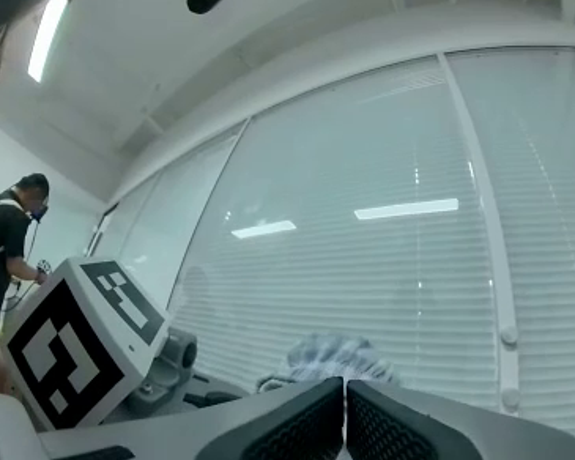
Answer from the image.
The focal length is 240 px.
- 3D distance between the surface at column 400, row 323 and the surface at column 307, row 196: 47.5 cm.
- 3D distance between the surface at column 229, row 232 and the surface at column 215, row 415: 84.3 cm.
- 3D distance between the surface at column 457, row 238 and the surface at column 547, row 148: 37.3 cm.
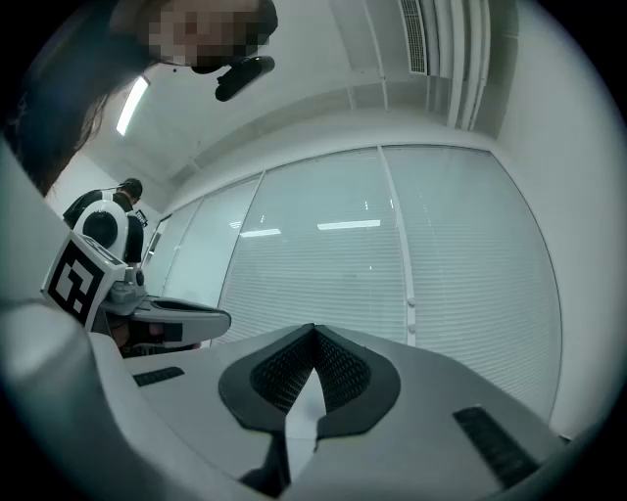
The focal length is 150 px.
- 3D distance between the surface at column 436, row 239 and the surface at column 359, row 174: 63.3 cm.
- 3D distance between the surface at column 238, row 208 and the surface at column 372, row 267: 114.2 cm.
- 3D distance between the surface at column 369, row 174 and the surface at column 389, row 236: 48.5 cm.
